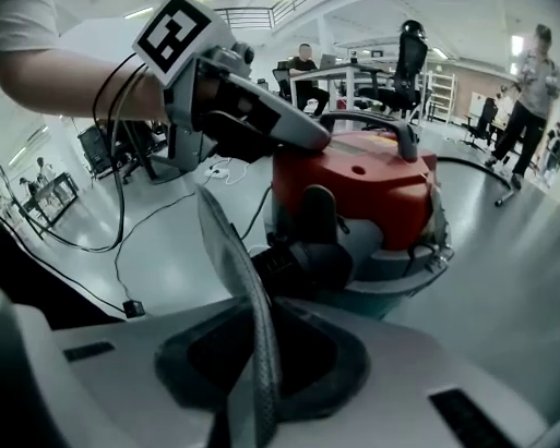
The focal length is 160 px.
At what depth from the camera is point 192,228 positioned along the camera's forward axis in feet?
2.534

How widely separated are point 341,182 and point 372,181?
28 mm

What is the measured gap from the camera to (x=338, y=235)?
152 millimetres

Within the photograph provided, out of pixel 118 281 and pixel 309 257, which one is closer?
pixel 309 257

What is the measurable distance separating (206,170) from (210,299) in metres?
1.160

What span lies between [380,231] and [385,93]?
6.213 ft

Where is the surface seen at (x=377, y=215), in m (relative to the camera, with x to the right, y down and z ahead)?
(0.095, -0.008, 0.149)

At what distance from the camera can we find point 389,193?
0.137 m

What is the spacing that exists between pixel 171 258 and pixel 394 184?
31.33 inches

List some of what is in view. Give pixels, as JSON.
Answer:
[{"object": "dark inlet", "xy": [308, 258]}]

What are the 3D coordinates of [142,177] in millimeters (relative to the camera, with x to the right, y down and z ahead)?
(-1613, -544, 1509)

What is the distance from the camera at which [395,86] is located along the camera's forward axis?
107.8 cm

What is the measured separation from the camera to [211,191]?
3.394ft

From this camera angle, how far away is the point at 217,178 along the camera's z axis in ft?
3.821

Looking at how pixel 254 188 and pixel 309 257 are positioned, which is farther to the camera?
pixel 254 188

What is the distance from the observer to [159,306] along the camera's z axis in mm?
479

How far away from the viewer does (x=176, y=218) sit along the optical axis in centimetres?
84.8

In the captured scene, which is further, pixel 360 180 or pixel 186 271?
pixel 186 271
